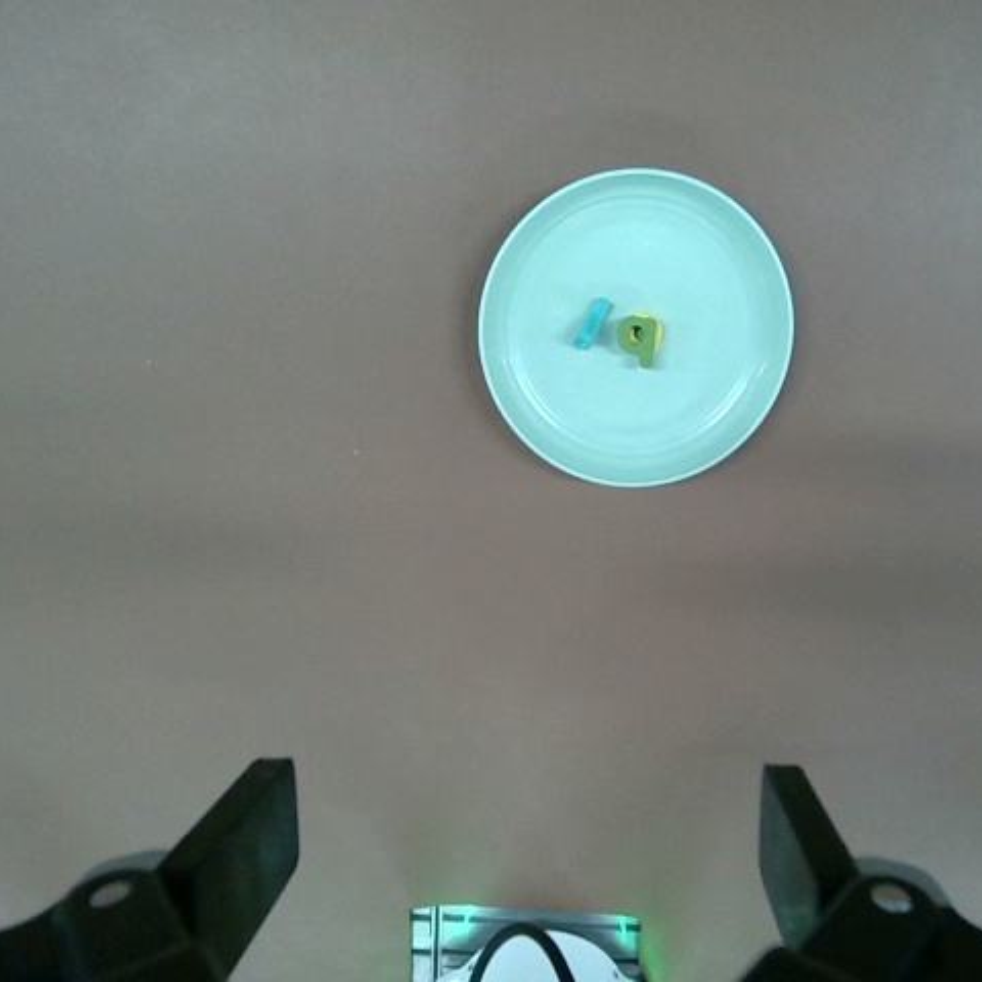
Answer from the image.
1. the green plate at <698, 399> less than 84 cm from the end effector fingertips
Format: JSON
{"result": true}
